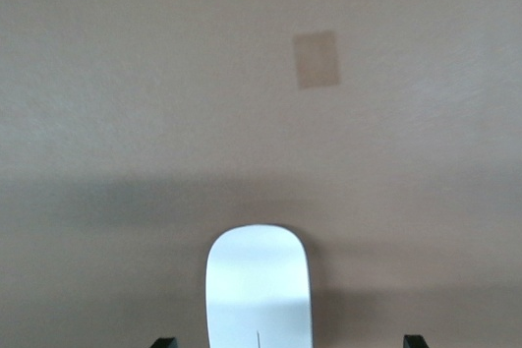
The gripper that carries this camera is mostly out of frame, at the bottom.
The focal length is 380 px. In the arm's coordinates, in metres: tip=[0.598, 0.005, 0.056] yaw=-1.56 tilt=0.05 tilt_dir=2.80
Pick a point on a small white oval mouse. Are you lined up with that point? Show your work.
Small white oval mouse: at (258, 273)
Where the gripper would land: (299, 299)
Error right in the picture ~ -0.023 m
Error up in the picture ~ 0.015 m
Picture right, in the arm's axes = (cos(yaw), sin(yaw)) = (cos(-1.56), sin(-1.56)) = (0.011, -1.000)
Picture up, in the arm's axes = (-sin(yaw), cos(yaw)) = (1.000, 0.011)
Move = error right * picture right + error up * picture up = -0.023 * (0.011, -1.000) + 0.015 * (1.000, 0.011) = (0.015, 0.023) m
Target = tip + move = (0.598, 0.005) + (0.015, 0.023) = (0.613, 0.028) m
Distance to move = sqrt(0.015**2 + 0.023**2) = 0.027 m
Lined up (within 0.02 m)? 0.027 >= 0.02, so no
